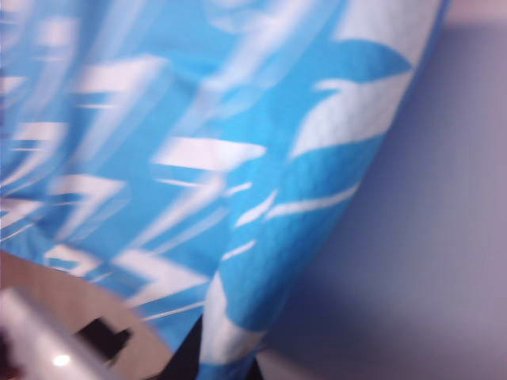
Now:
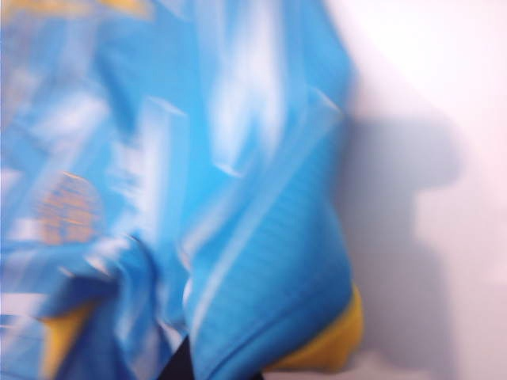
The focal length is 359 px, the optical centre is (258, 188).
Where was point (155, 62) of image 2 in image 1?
out of view
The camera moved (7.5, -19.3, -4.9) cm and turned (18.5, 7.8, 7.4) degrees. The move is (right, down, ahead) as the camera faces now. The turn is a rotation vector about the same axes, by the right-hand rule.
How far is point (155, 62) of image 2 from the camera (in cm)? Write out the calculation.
Same point in image 1: out of view, so can't triangulate
Estimated depth ≈ 20.2 cm
